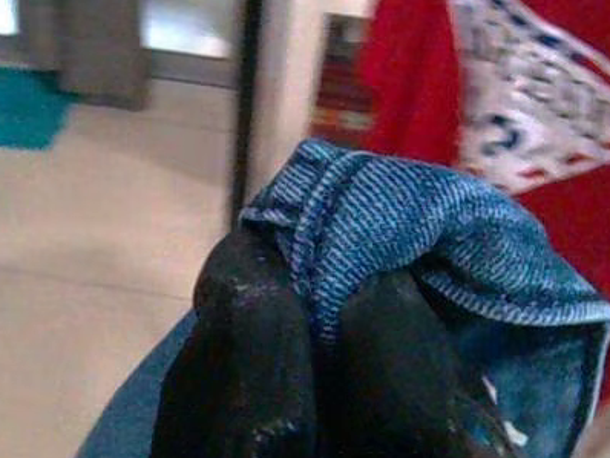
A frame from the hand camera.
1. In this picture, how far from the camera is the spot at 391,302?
~73 millimeters
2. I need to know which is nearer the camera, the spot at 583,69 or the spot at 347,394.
the spot at 347,394
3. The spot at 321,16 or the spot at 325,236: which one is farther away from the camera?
the spot at 321,16
